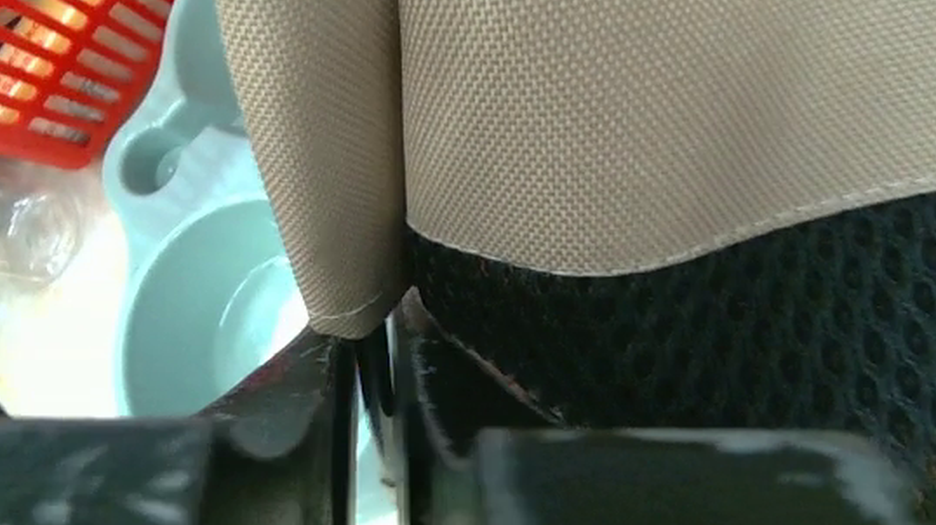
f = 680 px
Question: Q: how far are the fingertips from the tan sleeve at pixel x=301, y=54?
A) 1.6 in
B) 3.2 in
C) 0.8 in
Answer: B) 3.2 in

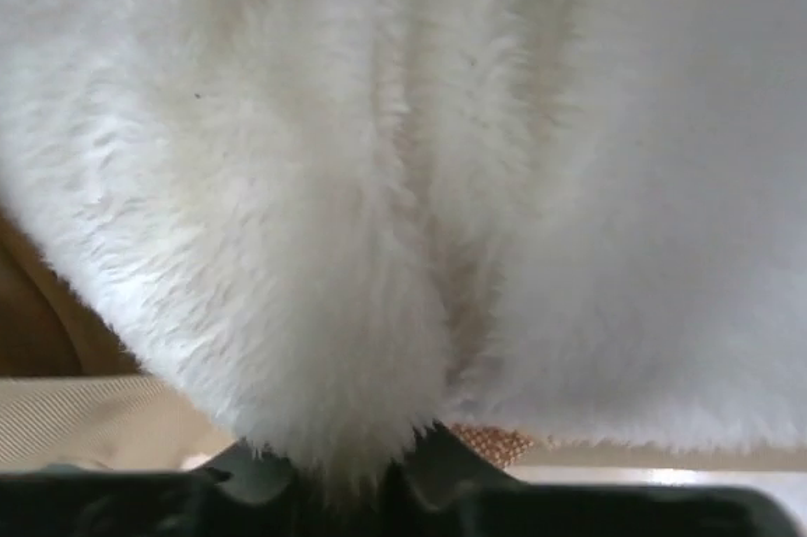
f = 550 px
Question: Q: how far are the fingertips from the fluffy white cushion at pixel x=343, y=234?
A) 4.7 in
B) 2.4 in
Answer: B) 2.4 in

